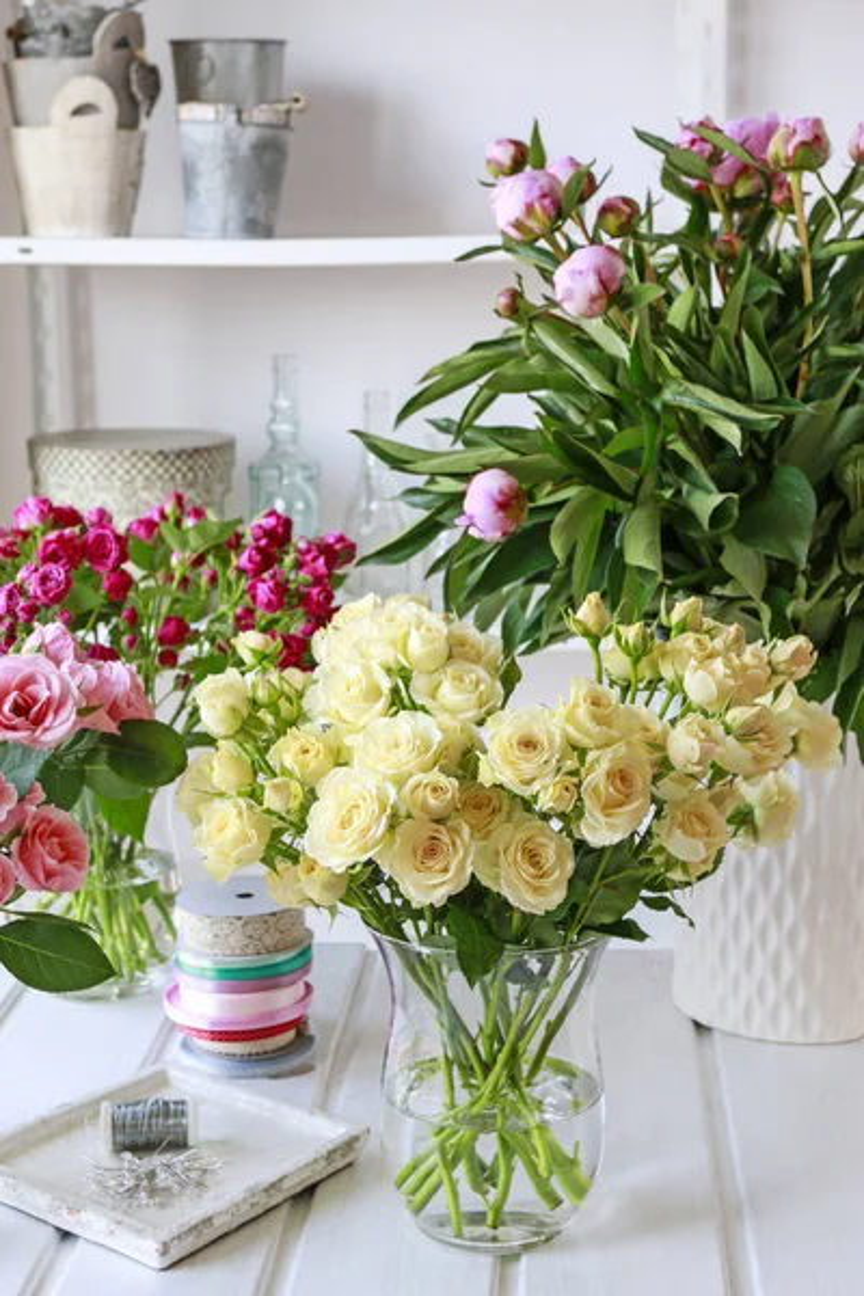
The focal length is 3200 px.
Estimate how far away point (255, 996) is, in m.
2.422
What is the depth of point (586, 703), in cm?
209.4
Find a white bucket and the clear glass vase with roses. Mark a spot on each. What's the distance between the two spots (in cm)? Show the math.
White bucket: at (78, 167), depth ≈ 327.2 cm
Clear glass vase with roses: at (495, 856), depth ≈ 210.0 cm
Gap across the image ≈ 74.6 cm
Depth gap = 327.2 − 210.0 = 117.2 cm
Straight-line distance = √(gap across the image² + depth gap²) = √(74.6² + 117.2²) = 138.9 cm
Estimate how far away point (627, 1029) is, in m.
2.507
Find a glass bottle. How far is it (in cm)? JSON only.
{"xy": [376, 510], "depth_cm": 338.2}
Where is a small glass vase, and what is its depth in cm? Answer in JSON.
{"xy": [493, 1091], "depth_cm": 217.5}
